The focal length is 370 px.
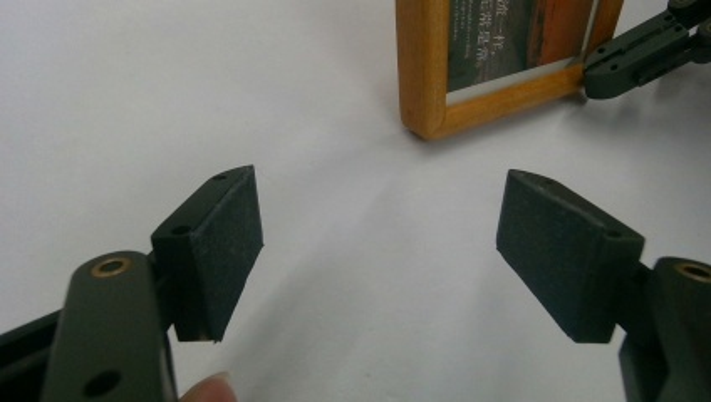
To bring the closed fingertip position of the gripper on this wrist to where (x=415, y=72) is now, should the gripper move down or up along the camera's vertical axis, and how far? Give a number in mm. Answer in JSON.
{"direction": "up", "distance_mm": 50}

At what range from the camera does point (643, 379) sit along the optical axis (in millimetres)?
66

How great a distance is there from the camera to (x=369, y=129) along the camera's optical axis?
0.182m

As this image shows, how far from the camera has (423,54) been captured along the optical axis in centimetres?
14.7

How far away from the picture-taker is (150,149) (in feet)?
0.531

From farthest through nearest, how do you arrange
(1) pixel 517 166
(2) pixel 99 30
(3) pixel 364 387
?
(2) pixel 99 30 > (1) pixel 517 166 > (3) pixel 364 387

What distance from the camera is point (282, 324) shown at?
0.422 ft

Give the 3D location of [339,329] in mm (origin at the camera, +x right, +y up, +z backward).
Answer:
(-6, -46, -130)

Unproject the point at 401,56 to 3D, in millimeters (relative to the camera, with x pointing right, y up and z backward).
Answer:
(20, 64, -159)

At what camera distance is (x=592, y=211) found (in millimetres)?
81

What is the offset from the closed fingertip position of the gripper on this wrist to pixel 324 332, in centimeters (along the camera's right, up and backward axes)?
(-1.6, -5.1, -2.1)

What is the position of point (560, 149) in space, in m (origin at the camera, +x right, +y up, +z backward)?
(0.107, 0.027, -0.188)

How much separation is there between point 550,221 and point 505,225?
2.1 centimetres

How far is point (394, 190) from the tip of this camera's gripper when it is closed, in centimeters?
5.8

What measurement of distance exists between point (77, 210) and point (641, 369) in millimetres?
182

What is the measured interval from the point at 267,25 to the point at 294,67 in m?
0.040

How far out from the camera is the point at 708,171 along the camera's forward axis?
19.0cm

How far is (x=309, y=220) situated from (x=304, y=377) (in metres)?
0.060

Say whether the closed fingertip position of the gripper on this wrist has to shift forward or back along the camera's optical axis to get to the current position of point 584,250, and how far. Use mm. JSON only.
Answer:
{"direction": "back", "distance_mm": 30}

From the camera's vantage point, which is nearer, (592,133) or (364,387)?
(364,387)

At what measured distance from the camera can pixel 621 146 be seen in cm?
19.4

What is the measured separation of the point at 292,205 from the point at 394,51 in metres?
0.123

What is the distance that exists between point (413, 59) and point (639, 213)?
13.0 centimetres

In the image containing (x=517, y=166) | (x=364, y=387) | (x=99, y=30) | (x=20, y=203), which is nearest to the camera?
(x=364, y=387)

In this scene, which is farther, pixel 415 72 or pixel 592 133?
pixel 592 133

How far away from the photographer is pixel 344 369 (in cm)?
12.3

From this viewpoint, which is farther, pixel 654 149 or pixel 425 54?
pixel 654 149
